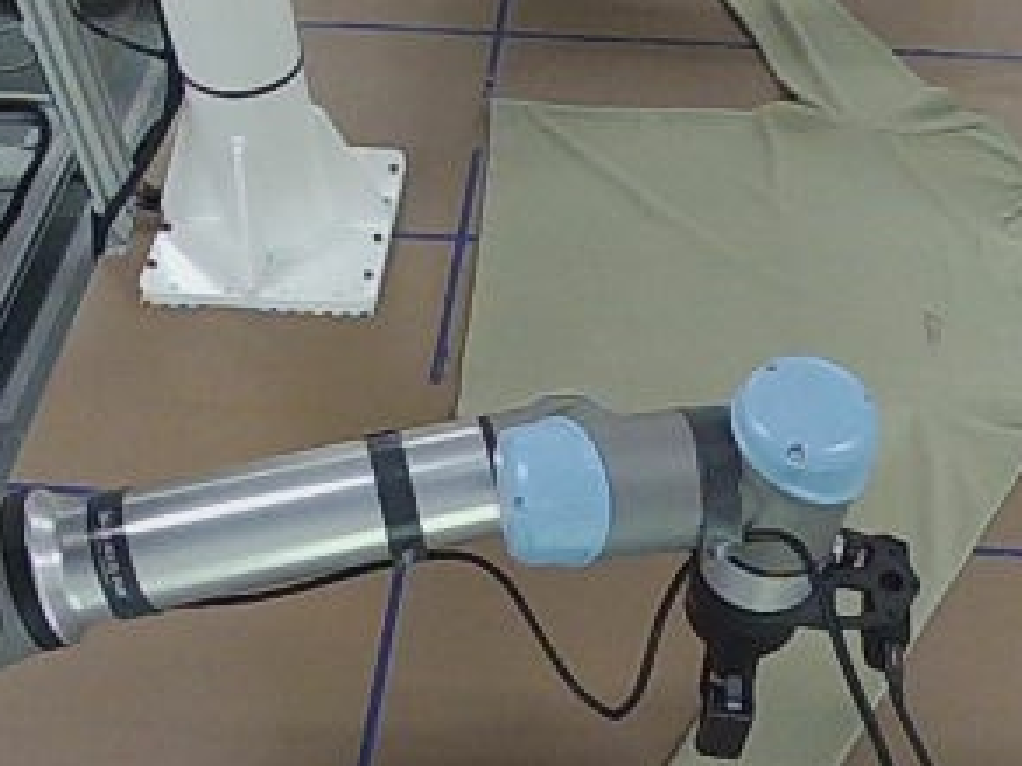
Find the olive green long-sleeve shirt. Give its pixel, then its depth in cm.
(873, 218), 150.0 cm
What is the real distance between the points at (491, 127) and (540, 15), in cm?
25.5
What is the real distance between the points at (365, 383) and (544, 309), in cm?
21.2
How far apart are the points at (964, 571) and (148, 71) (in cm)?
96.1
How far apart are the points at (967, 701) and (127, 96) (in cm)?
104.8
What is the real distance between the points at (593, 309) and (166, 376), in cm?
45.7
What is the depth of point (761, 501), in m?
0.66
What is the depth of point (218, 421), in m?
1.31
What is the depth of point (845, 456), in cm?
64.2
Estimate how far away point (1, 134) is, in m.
2.72
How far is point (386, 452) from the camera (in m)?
0.76
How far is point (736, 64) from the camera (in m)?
1.68
